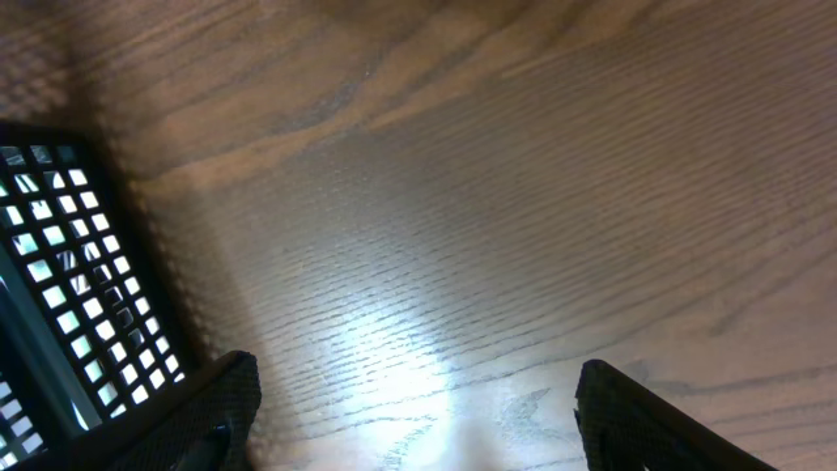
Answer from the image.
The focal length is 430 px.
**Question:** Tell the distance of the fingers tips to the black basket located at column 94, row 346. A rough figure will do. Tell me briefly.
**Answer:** Close to 173 mm.

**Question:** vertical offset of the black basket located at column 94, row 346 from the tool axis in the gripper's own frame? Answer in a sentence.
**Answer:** The gripper should go 54 mm down.

